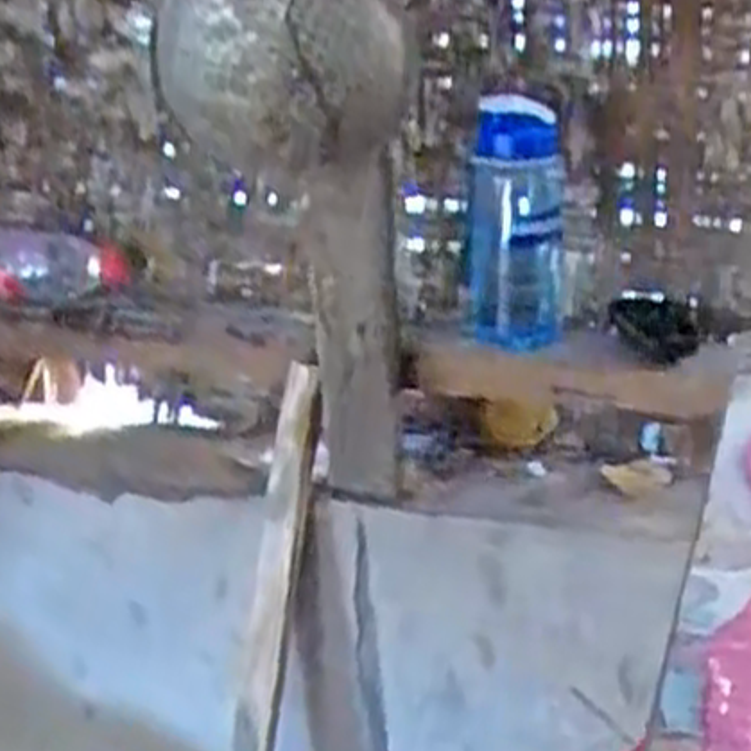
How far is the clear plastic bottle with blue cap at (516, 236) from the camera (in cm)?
118.1
